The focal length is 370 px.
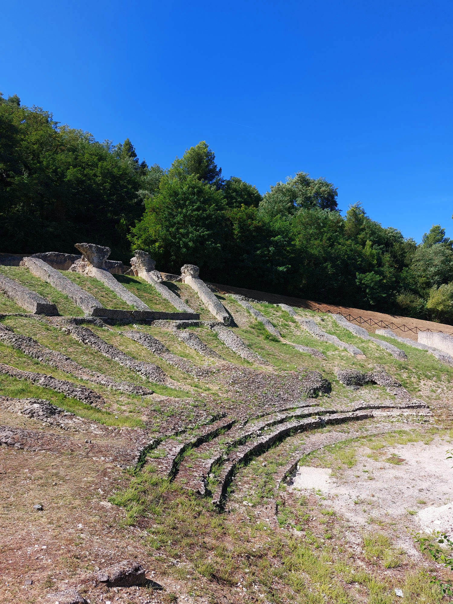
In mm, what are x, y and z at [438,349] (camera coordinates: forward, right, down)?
(23172, 13358, 2972)

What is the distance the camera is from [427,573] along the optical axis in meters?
4.93

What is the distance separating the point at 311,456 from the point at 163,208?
2385cm

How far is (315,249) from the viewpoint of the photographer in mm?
35531

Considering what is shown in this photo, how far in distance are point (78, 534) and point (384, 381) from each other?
13260 mm

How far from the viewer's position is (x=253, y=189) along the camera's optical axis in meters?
46.2

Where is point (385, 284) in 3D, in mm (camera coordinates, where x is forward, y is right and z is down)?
(37844, 16296, -1752)

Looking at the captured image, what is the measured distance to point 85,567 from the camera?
140 inches

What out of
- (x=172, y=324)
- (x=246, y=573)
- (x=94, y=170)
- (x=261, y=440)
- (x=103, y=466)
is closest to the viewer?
(x=246, y=573)

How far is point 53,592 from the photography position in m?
3.13

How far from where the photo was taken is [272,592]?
4352mm

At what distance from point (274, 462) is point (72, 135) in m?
40.4

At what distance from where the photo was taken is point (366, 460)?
8.84 meters

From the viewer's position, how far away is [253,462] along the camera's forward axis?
325 inches

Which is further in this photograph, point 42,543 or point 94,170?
point 94,170

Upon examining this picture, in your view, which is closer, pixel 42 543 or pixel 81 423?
pixel 42 543

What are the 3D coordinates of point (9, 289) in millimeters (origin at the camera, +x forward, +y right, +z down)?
(14562, -8562, -507)

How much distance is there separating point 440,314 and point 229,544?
39.0 meters

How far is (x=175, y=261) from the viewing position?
96.6 ft

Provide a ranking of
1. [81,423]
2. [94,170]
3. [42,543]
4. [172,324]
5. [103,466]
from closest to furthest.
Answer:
[42,543] → [103,466] → [81,423] → [172,324] → [94,170]

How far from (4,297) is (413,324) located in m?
29.8

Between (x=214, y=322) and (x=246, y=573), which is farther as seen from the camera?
(x=214, y=322)

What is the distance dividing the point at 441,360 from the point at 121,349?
51.0 ft
